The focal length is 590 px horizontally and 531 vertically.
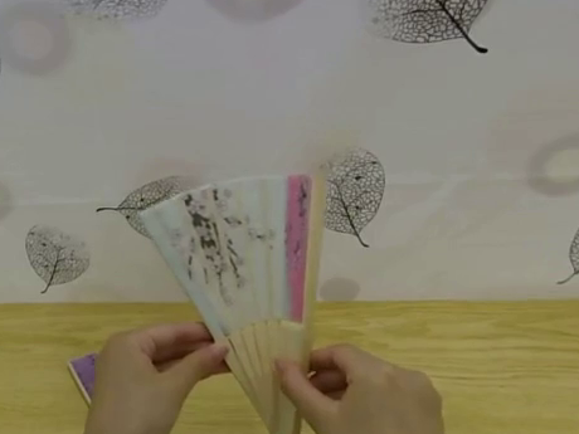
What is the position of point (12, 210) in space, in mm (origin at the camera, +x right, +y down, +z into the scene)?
(-303, -8, 614)

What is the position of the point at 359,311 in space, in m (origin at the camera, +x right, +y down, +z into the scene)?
(0.073, 0.119, 0.729)

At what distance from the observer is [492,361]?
2.228 feet

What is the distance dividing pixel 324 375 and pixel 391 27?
0.332 m

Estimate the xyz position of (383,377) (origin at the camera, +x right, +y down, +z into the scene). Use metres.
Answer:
(0.047, 0.095, 0.347)

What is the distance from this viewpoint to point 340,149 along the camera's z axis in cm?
62.5

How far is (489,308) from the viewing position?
2.462ft

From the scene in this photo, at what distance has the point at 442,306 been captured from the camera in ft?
2.459

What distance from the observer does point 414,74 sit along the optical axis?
588mm

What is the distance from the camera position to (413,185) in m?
0.660

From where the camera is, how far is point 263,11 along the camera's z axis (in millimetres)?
527

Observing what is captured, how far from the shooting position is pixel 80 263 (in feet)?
2.202

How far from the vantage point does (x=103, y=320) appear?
68.6 cm
